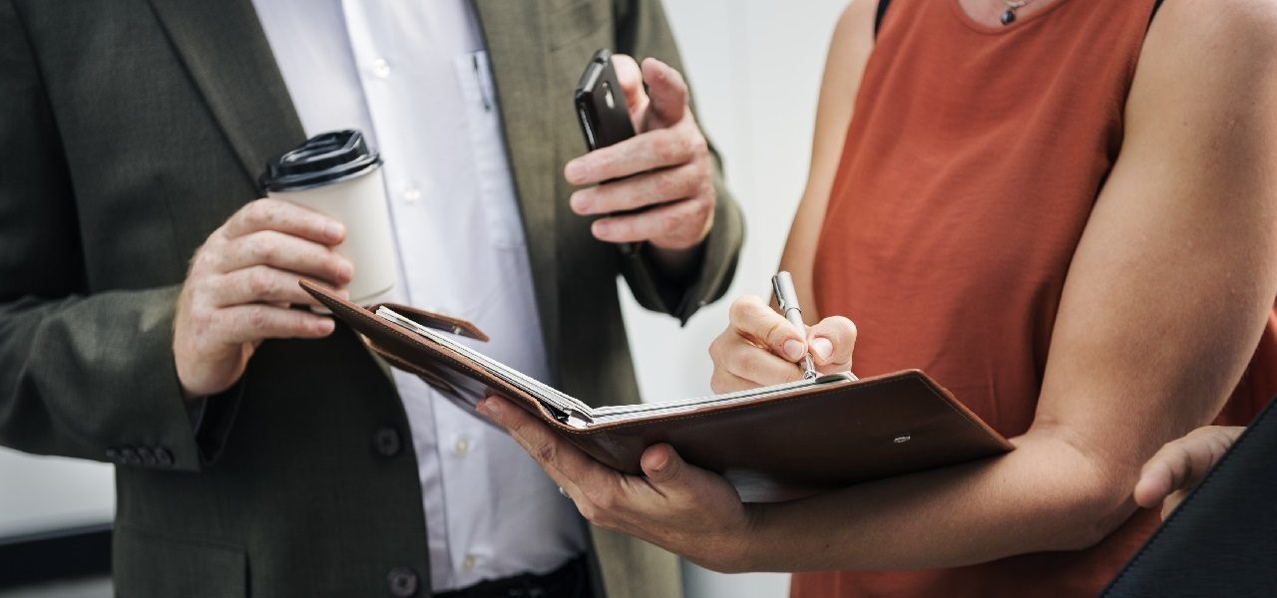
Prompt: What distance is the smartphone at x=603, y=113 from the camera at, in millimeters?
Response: around 1267 mm

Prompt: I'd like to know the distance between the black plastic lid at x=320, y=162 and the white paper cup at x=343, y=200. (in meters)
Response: around 0.033 m

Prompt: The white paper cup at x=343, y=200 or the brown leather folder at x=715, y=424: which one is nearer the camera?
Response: the brown leather folder

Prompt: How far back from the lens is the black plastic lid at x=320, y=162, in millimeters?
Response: around 1178 mm

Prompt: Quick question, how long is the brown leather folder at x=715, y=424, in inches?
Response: around 17.3 in

